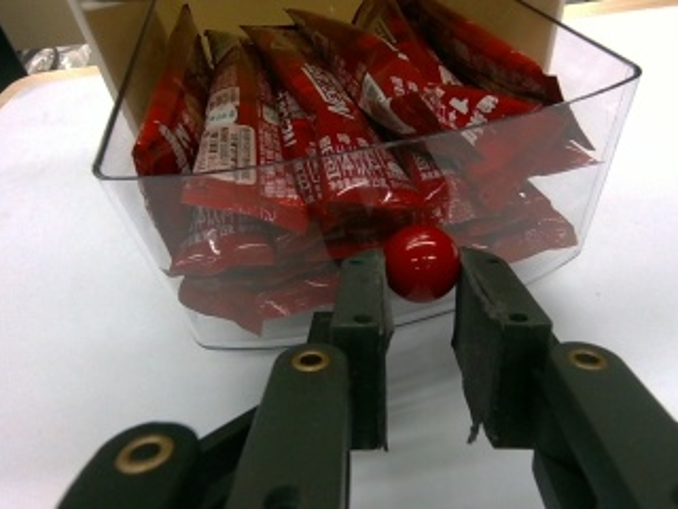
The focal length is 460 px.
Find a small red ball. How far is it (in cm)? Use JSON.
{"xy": [418, 249], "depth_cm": 9.6}
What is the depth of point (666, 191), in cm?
20.4
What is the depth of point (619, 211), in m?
0.197
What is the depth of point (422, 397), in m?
0.141
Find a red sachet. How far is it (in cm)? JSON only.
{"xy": [259, 191], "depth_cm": 9.0}
